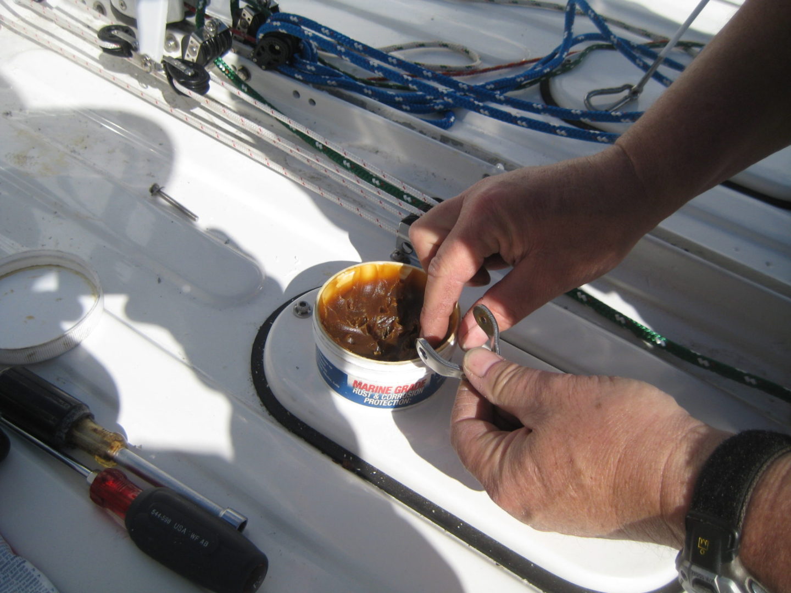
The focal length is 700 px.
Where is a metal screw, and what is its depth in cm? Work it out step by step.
Position in the image: (172, 201)
Opposite edges: (150, 186), (197, 219)
Size in pixels = √((197 − 150)² + (219 − 186)²) = 57 px
Real size ≈ 4.6 cm
Distance = focal length × real size / size in pixels = 700 × 4.6 / 57 = 56.5 cm
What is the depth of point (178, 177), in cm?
59.3
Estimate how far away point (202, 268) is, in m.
0.535
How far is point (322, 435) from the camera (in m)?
0.449
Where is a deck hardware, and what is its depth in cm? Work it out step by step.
Position in the image: (452, 367)
Opposite edges: (427, 366), (496, 322)
Size in pixels = √((496 − 427)² + (366 − 322)²) = 82 px
Real size ≈ 4.8 cm
Distance = focal length × real size / size in pixels = 700 × 4.8 / 82 = 41.0 cm
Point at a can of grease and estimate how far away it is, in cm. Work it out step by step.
Position in the image: (375, 334)
Opposite edges: (360, 263), (393, 407)
Size in pixels = √((393 − 360)² + (407 − 263)²) = 148 px
Real size ≈ 9.4 cm
Distance = focal length × real size / size in pixels = 700 × 9.4 / 148 = 44.5 cm
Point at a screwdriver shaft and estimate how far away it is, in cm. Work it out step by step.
Position in the image: (176, 486)
Opposite edges: (115, 451), (245, 524)
Size in pixels = √((245 − 115)² + (524 − 451)²) = 149 px
Real size ≈ 8.8 cm
Distance = focal length × real size / size in pixels = 700 × 8.8 / 149 = 41.3 cm
